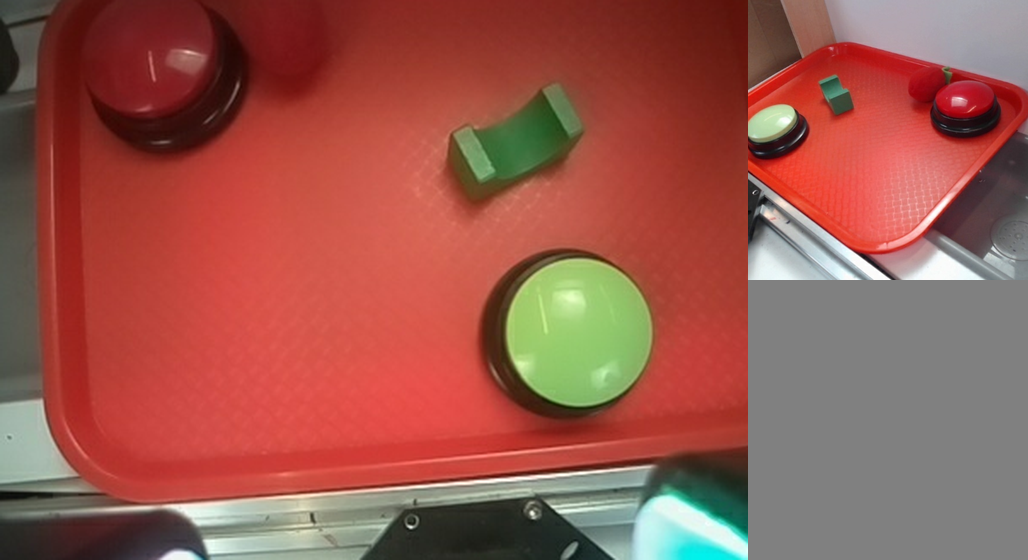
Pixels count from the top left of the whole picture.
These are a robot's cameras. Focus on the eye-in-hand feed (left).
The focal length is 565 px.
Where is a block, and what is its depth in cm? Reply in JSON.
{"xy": [512, 140], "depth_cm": 29.3}
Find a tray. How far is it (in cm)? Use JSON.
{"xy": [341, 423], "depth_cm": 29.3}
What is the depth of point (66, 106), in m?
0.30
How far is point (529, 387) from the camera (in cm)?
26.7
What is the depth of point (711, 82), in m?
0.31
